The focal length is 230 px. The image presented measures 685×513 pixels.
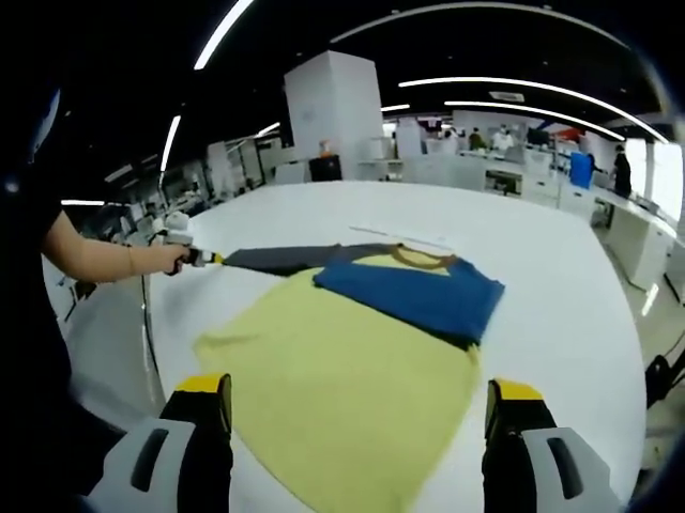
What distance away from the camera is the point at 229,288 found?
0.44 metres

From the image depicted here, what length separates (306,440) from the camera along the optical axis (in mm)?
174

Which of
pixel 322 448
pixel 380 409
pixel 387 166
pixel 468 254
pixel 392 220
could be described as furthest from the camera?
pixel 387 166

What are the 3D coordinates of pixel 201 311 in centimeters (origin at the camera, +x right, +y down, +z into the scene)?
(-30.4, 7.2, 37.6)

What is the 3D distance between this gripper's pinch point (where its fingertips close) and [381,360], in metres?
0.13

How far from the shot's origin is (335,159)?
106.71 inches

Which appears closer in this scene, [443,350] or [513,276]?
[443,350]

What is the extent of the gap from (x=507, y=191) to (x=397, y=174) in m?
1.96

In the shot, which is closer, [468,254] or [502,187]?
[468,254]

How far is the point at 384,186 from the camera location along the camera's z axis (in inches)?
42.40

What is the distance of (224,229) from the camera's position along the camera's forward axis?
877 mm

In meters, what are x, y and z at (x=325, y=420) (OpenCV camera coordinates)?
(-0.028, 0.146, 0.193)

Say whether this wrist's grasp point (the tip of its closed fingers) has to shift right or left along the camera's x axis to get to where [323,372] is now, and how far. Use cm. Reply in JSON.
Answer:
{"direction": "left", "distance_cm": 4.6}

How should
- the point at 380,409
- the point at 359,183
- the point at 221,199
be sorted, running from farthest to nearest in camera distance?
the point at 221,199 → the point at 359,183 → the point at 380,409

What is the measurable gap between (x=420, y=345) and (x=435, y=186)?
3.108ft

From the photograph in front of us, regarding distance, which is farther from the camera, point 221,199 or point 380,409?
point 221,199

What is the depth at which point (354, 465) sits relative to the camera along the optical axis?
0.489 feet

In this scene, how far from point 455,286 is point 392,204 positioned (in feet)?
1.69

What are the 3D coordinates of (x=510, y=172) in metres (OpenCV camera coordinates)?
(1.475, -0.975, 1.613)

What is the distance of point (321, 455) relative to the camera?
0.524ft

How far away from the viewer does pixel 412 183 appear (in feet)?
3.65

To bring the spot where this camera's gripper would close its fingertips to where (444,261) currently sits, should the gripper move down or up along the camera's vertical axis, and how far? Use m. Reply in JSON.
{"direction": "up", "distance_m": 0.082}

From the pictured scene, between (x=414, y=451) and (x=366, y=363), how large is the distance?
0.12 m

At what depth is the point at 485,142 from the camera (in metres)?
4.34

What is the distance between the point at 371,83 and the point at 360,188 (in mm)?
2985

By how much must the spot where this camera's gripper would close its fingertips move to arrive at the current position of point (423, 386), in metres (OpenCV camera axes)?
(0.062, 0.062, 0.084)

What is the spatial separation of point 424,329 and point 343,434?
0.17 meters
